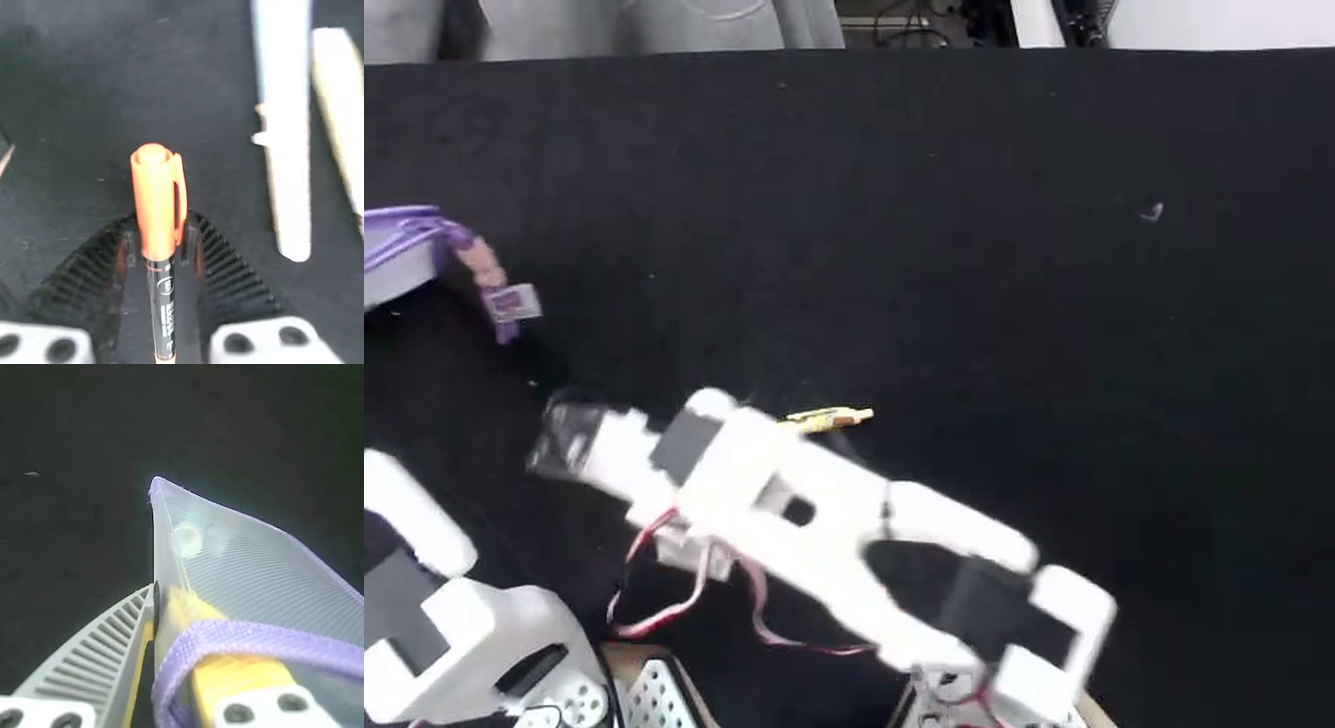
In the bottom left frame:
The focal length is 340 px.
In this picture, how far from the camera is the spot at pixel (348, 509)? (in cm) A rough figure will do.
31
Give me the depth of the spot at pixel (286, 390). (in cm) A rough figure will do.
34
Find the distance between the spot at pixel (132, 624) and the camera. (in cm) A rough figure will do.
11
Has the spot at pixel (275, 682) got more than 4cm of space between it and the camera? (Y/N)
Y
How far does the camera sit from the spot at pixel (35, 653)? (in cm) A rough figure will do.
28
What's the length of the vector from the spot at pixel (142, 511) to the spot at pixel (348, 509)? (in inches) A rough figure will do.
7
